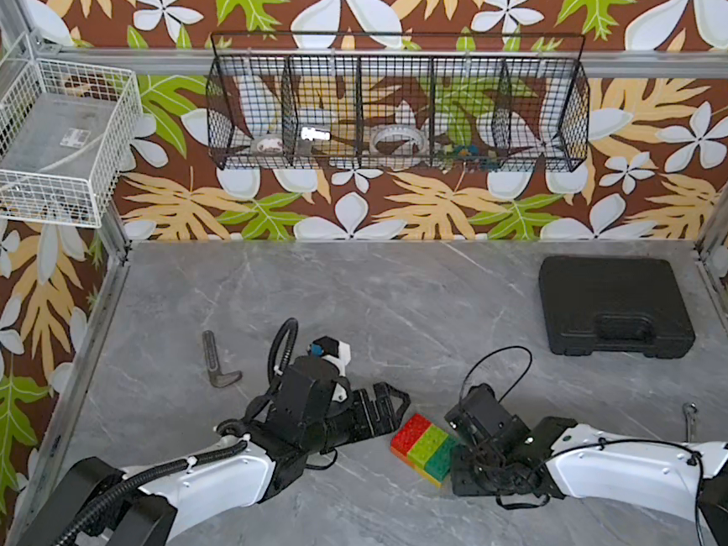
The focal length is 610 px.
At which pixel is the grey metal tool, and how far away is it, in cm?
(218, 379), 102.6 cm
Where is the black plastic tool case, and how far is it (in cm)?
(646, 311), 104.8 cm
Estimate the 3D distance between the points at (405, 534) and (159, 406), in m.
0.45
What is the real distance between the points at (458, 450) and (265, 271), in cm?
55.3
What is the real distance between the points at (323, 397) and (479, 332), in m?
0.46
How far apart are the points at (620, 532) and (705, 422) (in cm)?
25.4
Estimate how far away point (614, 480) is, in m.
0.58
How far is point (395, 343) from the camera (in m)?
1.09
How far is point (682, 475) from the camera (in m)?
0.51
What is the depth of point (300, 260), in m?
1.21
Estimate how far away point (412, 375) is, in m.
1.05
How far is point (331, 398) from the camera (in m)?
0.74
